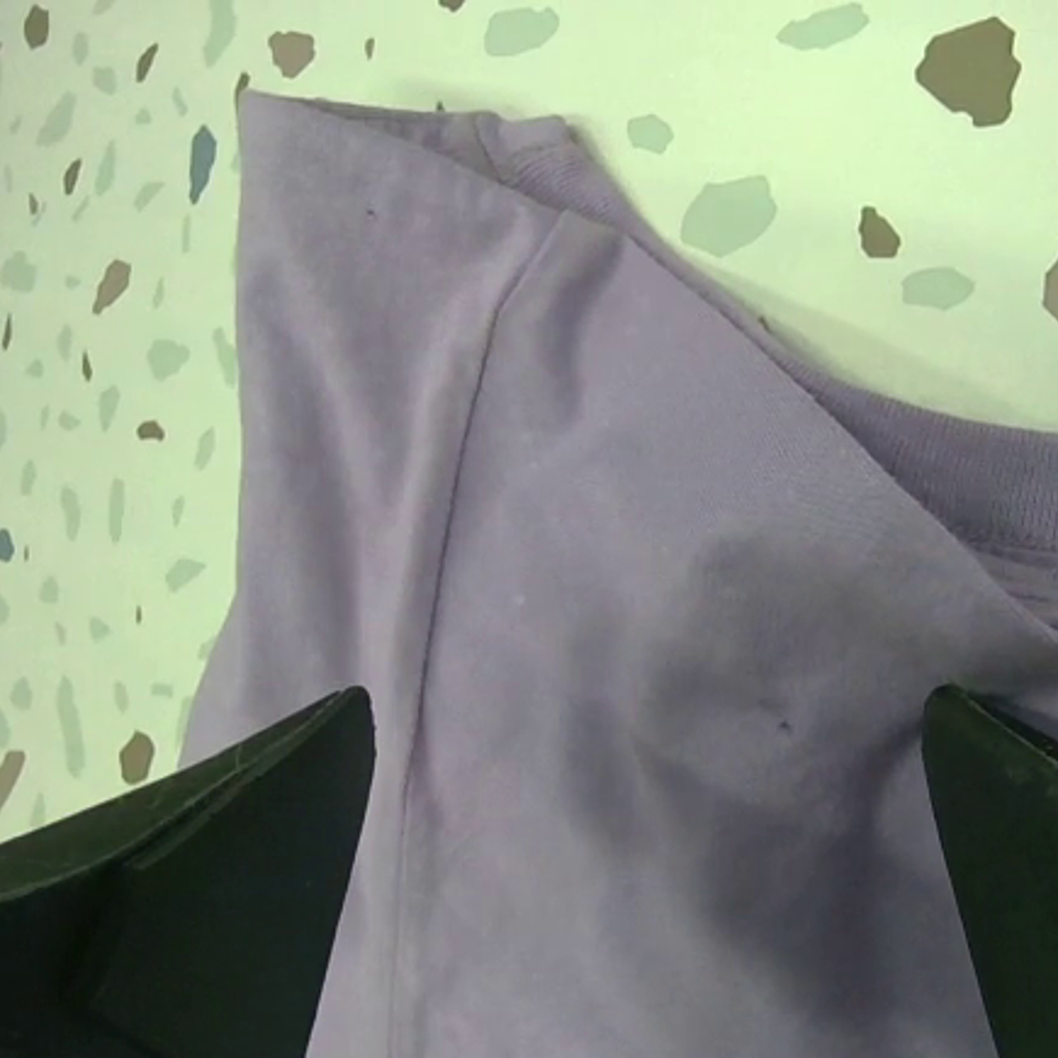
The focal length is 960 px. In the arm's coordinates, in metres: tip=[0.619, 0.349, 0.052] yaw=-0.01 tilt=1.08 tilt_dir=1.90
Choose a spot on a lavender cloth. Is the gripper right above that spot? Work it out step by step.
Lavender cloth: pixel (650, 582)
Where the gripper would land: (708, 712)
Offset right in the image: about -0.010 m
Offset up in the image: about 0.024 m
Image right, in the arm's axes = (cos(yaw), sin(yaw)) = (cos(-0.01), sin(-0.01)) = (1.000, -0.010)
Image up, in the arm's axes = (-sin(yaw), cos(yaw)) = (0.010, 1.000)
Move = offset right * image right + offset up * image up = -0.010 * (1.000, -0.010) + 0.024 * (0.010, 1.000) = (-0.010, 0.024) m
Goal = tip + move = (0.619, 0.349) + (-0.010, 0.024) = (0.609, 0.373) m
Length of the move = sqrt((-0.010)^2 + 0.024^2) = 0.026 m
Lined up (within 0.02 m)? 0.026 >= 0.02, so no
